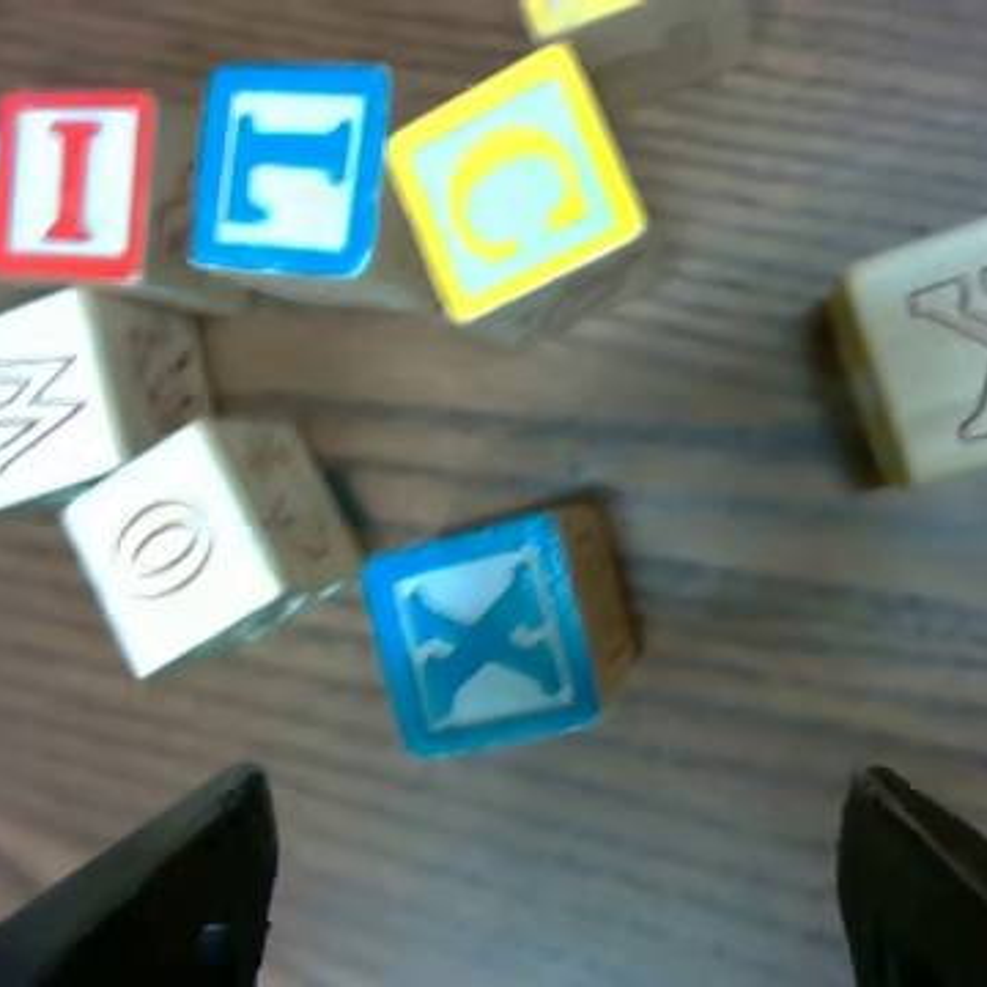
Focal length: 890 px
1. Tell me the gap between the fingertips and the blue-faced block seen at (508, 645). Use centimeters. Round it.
I'd put it at 3 cm.
